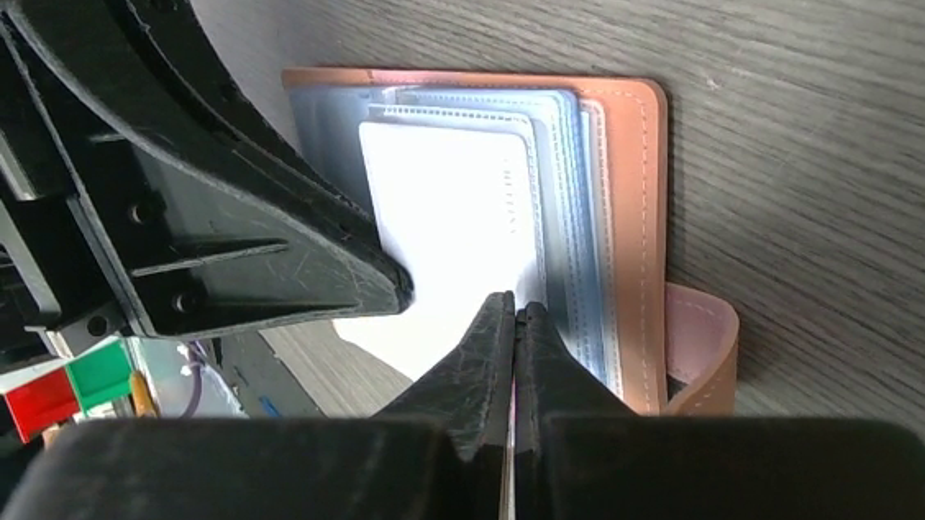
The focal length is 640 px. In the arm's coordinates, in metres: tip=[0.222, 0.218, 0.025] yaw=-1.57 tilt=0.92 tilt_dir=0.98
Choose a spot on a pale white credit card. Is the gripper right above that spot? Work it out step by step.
Pale white credit card: pixel (443, 209)
Going straight down, the gripper lands at: (554, 291)
Offset right in the image ~ -0.026 m
Offset up in the image ~ 0.017 m
Image right, in the arm's axes = (cos(yaw), sin(yaw)) = (cos(-1.57), sin(-1.57)) = (0.001, -1.000)
Image up, in the arm's axes = (-sin(yaw), cos(yaw)) = (1.000, 0.001)
Move = offset right * image right + offset up * image up = -0.026 * (0.001, -1.000) + 0.017 * (1.000, 0.001) = (0.017, 0.026) m
Target = tip + move = (0.222, 0.218) + (0.017, 0.026) = (0.239, 0.244) m
Distance to move = sqrt(0.017**2 + 0.026**2) = 0.031 m
Lined up (within 0.02 m)? 0.031 >= 0.02, so no
